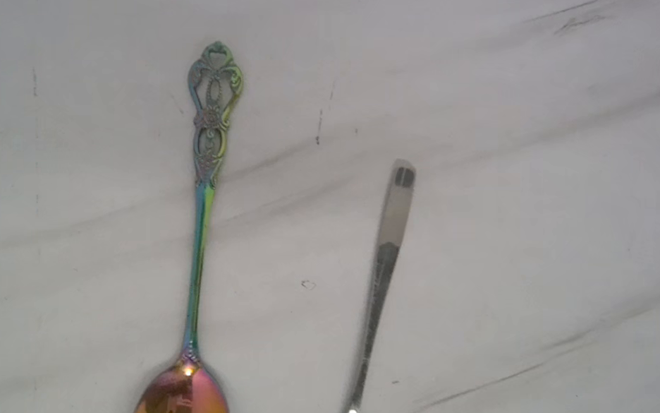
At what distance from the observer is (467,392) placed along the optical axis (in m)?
0.225

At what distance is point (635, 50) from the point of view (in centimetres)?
27.8

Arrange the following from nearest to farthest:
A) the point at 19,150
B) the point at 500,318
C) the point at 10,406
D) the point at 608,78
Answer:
the point at 10,406 → the point at 19,150 → the point at 500,318 → the point at 608,78

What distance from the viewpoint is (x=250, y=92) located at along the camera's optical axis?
23.1cm

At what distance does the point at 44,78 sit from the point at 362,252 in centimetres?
16.6

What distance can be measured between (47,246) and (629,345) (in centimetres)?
27.8

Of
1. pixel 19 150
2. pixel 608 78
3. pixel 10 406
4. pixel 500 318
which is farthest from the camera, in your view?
pixel 608 78

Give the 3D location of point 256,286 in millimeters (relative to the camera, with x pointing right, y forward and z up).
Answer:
(-34, 214, -35)

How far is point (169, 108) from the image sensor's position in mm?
221

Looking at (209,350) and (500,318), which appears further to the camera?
(500,318)

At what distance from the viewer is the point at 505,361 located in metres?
0.232

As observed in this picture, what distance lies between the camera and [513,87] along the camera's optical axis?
26.0cm

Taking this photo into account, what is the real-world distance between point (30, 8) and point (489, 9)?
0.225 m

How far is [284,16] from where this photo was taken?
0.794 feet

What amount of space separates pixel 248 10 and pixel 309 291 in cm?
13.1

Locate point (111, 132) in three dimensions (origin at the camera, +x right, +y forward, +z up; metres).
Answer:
(-0.102, 0.214, 0.032)

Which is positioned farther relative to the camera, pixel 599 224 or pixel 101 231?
pixel 599 224

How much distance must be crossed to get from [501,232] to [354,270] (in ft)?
0.246

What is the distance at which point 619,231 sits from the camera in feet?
0.841

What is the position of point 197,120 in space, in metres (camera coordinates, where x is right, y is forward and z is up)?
(-0.063, 0.222, 0.037)

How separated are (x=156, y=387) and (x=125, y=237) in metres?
0.065

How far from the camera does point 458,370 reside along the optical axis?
226mm
